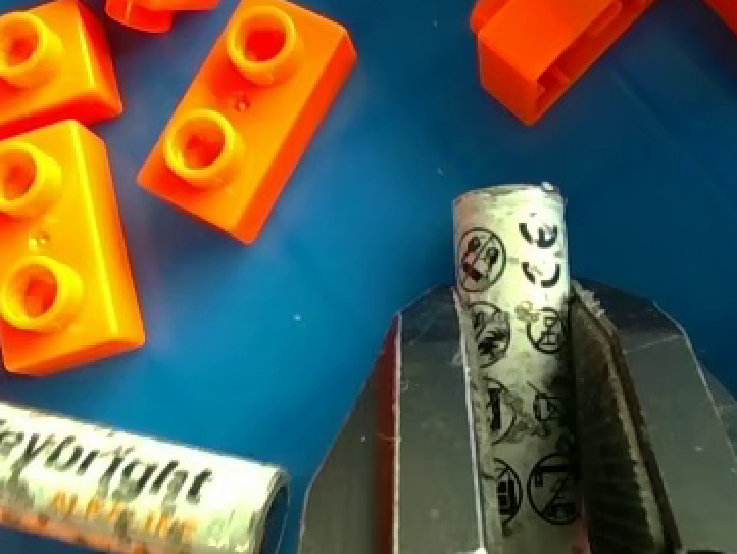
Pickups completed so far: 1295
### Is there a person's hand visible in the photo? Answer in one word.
No

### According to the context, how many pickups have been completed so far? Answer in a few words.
1295 pickups

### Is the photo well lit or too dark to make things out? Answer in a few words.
Well lit

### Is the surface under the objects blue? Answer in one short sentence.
Yes, the surface is blue.

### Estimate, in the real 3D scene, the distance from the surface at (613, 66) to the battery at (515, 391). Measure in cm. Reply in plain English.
The distance is about 4.9cm.

